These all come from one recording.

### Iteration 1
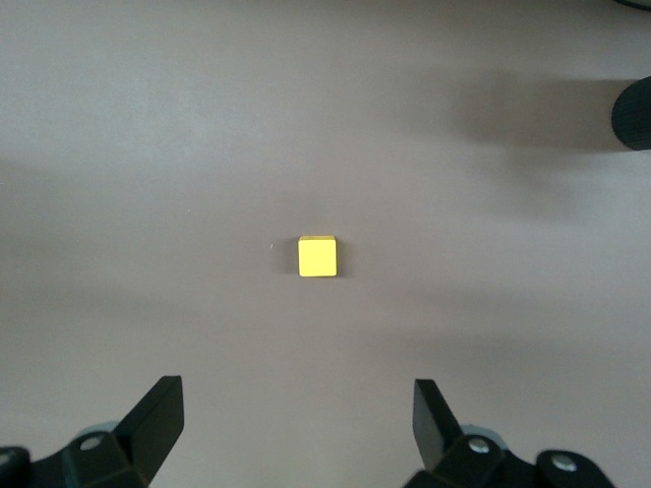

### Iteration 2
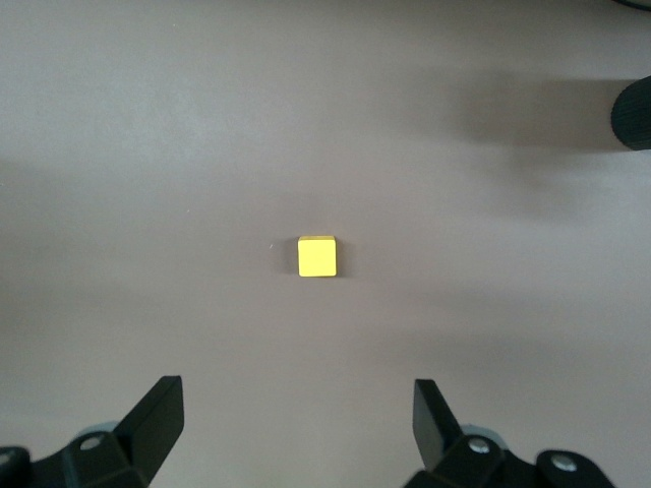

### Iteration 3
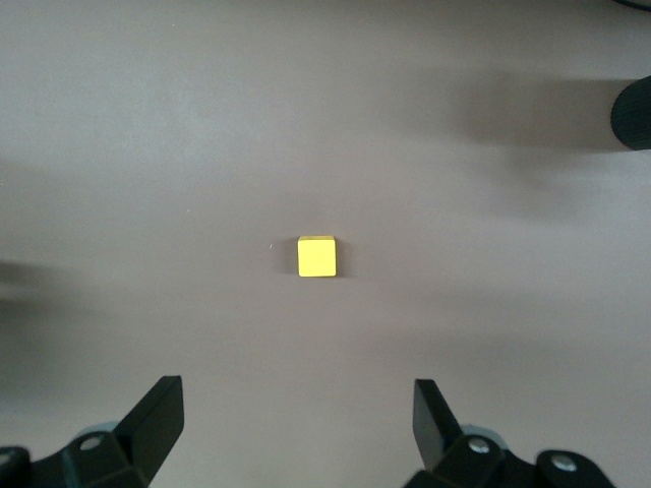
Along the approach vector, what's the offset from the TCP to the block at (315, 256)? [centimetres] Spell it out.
Thirty-seven centimetres

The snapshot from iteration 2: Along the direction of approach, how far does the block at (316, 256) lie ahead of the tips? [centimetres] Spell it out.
Thirty-seven centimetres

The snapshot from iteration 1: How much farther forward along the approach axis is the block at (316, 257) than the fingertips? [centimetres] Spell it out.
Thirty-seven centimetres

